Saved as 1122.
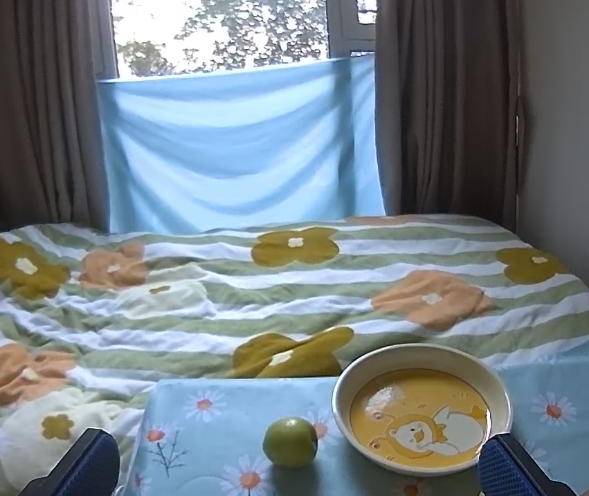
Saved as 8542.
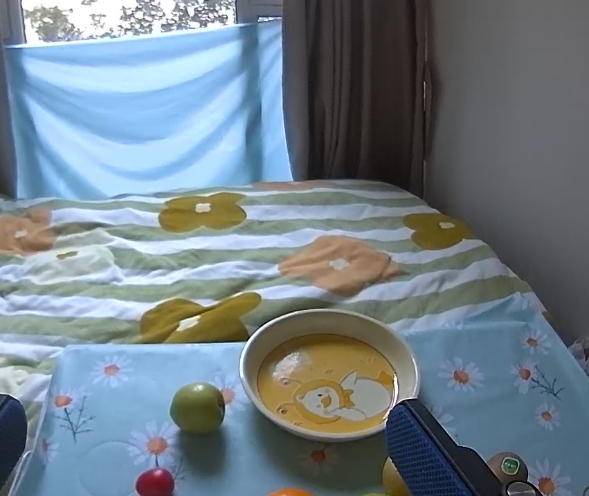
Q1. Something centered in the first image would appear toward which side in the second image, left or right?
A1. Left

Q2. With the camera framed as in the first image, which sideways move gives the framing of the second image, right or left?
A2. Right

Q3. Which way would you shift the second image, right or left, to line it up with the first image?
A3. Right

